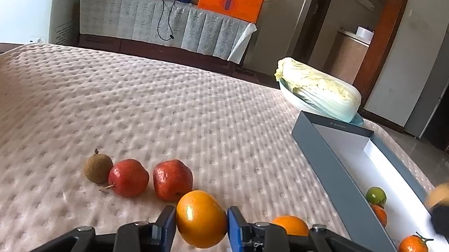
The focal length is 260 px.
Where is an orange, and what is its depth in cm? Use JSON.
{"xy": [201, 219], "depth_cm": 13.9}
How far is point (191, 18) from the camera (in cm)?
154.6
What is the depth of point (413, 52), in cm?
194.1
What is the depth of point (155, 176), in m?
0.210
